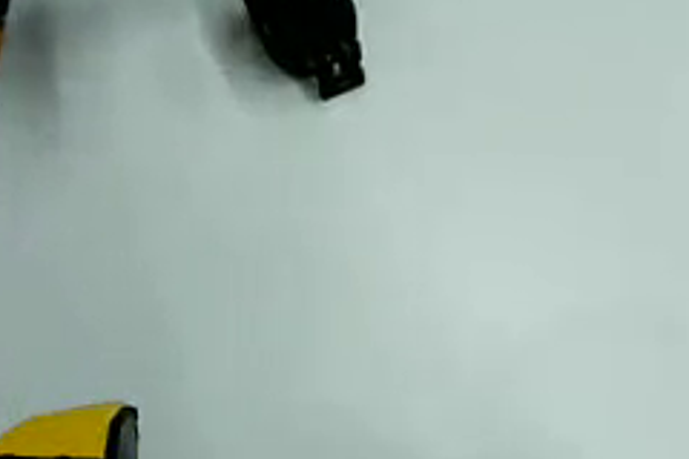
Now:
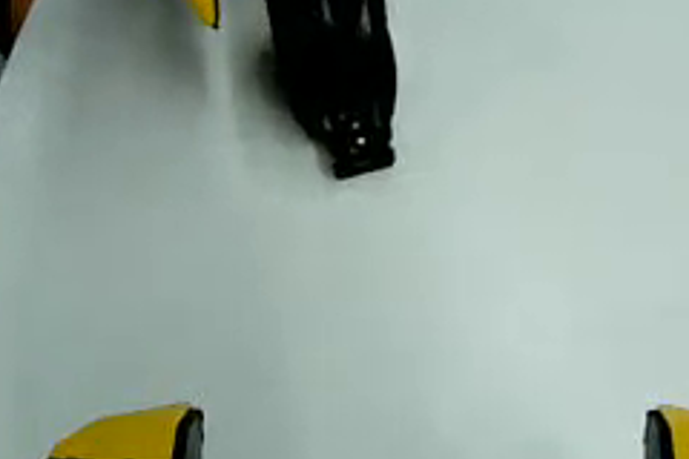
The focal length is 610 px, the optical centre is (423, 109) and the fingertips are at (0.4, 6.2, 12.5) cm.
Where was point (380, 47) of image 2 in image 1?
out of view
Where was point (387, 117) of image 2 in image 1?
[354, 46]
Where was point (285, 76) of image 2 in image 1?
[264, 32]
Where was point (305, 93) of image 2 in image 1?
[285, 40]
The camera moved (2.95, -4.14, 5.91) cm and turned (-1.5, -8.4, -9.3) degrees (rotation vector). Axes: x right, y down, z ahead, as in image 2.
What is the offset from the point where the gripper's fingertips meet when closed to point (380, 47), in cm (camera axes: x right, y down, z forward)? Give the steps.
In image 1: out of view, so can't triangulate
Depth ≈ 24.3 cm
Right of the camera = (x - centre x) × depth / focal length = (380 - 423) × 24.3 / 610 = -1.7 cm
Down from the camera = (y - centre y) × depth / focal length = (47 - 109) × 24.3 / 610 = -2.5 cm
From the fingertips = (right, down, depth) - fingertips = (-1.7, -2.5, 24.3) - (0.4, 6.2, 12.5) = (-2.1, -8.7, 11.8) cm
Between the fingers? no
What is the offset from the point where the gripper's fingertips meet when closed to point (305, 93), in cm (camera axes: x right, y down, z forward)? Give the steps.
In image 1: (285, 40)
Lens distortion: small
With the camera's turn undone = (285, 40) rotated by (1.5, 8.4, 9.3) degrees = (390, 12)
Parallax in x = 390 - 305 = 85 px
Pixels from centre = 390 - 423 = -33 px
Depth = (focal length × move right - pixels from centre × move ahead) / parallax = (610 × 2.95 - (-33) × 5.91) / 85 = (1799.5 - (-195.03)) / 85 = 1994.53 / 85 = 23.5 cm
Right of the camera = (x - centre x) × depth / focal length = (305 - 423) × 23.5 / 610 = -4.5 cm
Down from the camera = (y - centre y) × depth / focal length = (93 - 109) × 23.5 / 610 = -0.6 cm
From the fingertips = (right, down, depth) - fingertips = (-4.5, -0.6, 23.5) - (0.4, 6.2, 12.5) = (-4.9, -6.8, 11.0) cm
Between the fingers? no
